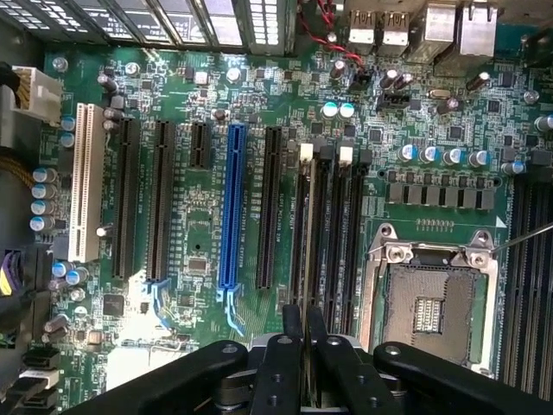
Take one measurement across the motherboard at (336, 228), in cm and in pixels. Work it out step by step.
Physical size ≈ 26.6 cm
Edge pixels: (41, 227), (508, 229)
Size in pixels = √((508 − 41)² + (229 − 227)²) = 467 px
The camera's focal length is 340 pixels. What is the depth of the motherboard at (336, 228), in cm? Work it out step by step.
Depth = focal length × physical size / size in pixels = 340 × 26.6 / 467 = 19.4 cm
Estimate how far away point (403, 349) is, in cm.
10.1
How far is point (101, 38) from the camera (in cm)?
18.8
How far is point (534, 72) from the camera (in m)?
0.19
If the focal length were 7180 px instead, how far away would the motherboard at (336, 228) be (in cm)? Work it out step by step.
Depth = focal length × physical size / size in pixels = 7180 × 26.6 / 467 = 409.0 cm
